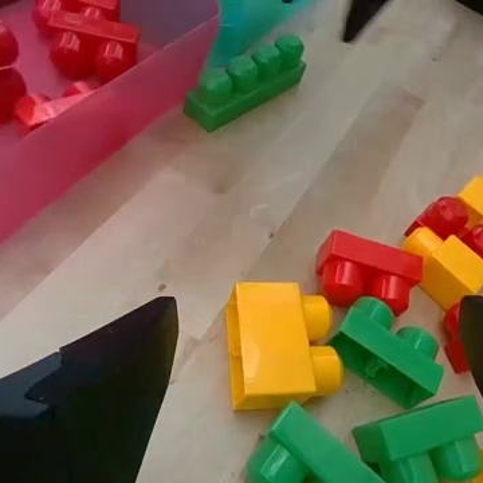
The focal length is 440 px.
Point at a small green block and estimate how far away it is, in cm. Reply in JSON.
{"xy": [392, 360], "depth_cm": 24.6}
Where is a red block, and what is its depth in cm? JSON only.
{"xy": [365, 267], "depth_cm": 27.9}
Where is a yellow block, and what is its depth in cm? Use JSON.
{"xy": [285, 370], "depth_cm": 22.8}
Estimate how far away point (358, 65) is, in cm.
46.3
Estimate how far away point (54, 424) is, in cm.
6.2
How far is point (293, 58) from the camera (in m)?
0.383
